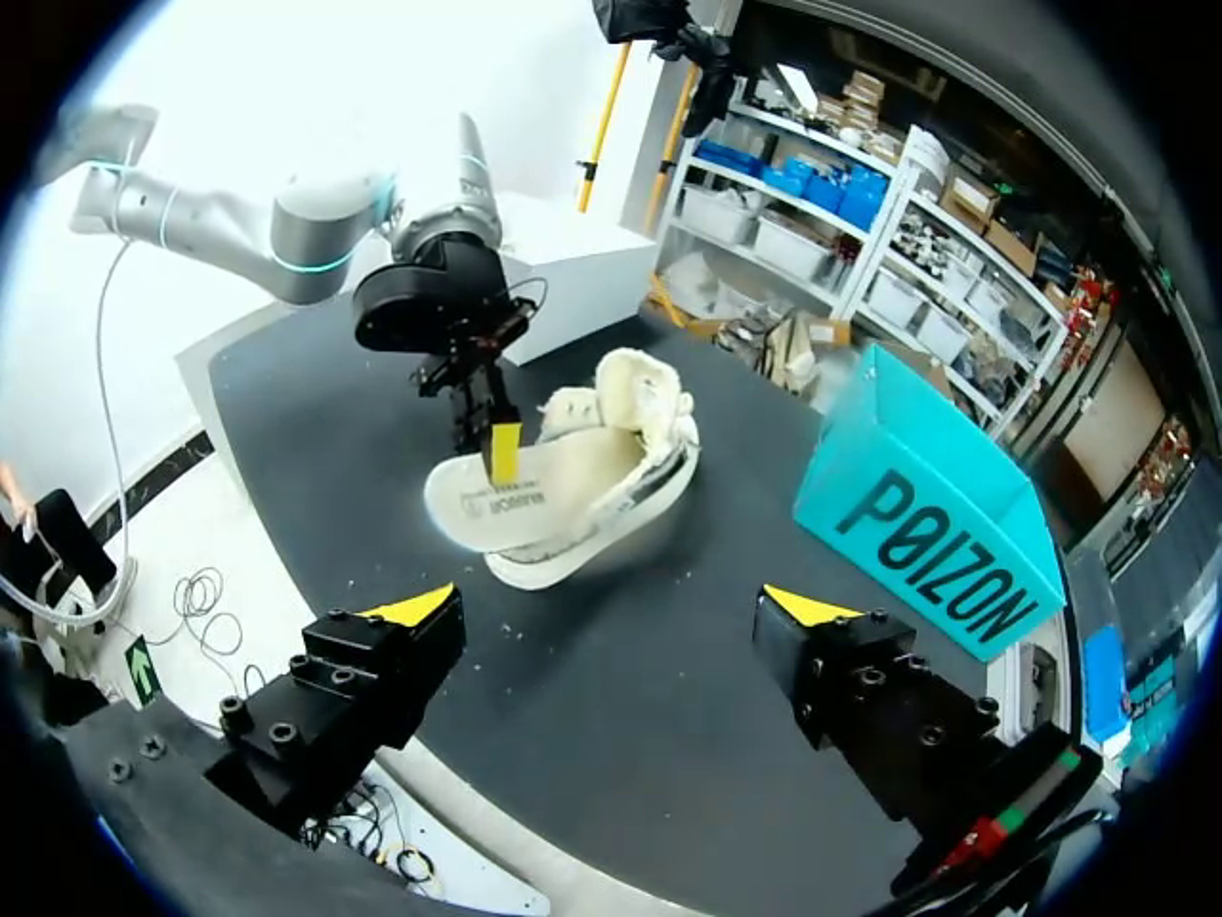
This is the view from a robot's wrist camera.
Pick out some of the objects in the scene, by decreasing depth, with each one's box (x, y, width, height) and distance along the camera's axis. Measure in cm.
white plastic bin: [682, 187, 70, 58], 189.7 cm
cardboard box: [810, 319, 42, 29], 183.3 cm
white box: [754, 218, 77, 63], 183.1 cm
white box: [869, 269, 55, 60], 159.2 cm
white plastic bin: [916, 306, 54, 59], 151.0 cm
cardboard box: [878, 340, 77, 63], 144.6 cm
white box: [496, 193, 161, 172], 52.1 cm
white shoe: [424, 350, 275, 240], 33.3 cm

